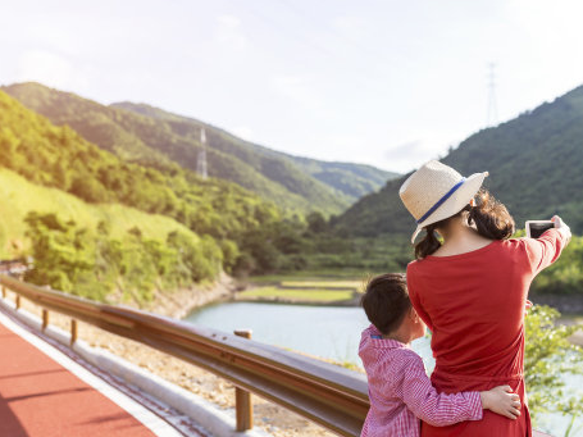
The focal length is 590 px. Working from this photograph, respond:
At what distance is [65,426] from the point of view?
5005mm

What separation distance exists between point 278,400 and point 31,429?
2.57 meters

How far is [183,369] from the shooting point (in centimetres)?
893

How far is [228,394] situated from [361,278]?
512 centimetres

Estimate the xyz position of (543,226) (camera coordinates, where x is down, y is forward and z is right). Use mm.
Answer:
(27, 2027, 883)

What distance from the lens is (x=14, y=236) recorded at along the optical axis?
5785 centimetres

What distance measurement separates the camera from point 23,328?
1109cm

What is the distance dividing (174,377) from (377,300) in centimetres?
632

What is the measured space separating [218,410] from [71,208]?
7688 cm

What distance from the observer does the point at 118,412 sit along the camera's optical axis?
5.35m

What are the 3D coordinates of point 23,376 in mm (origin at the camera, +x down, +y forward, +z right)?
(1822, 6976, -3090)

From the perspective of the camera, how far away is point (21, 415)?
5405mm

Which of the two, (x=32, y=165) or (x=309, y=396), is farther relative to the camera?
(x=32, y=165)

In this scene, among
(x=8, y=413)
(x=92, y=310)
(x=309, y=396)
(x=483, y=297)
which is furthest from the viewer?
(x=92, y=310)

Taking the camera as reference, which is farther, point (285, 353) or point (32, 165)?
point (32, 165)

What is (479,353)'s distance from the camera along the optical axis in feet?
5.79

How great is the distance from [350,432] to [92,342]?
7890 millimetres

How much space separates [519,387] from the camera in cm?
180

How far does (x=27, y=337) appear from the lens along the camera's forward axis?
9866mm

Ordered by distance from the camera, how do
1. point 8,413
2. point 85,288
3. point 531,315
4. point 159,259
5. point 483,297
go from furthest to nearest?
point 159,259
point 85,288
point 531,315
point 8,413
point 483,297

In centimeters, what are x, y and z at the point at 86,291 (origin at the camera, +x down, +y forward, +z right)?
(508, 4173, -1422)

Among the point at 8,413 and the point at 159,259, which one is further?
the point at 159,259

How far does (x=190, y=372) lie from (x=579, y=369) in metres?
8.91
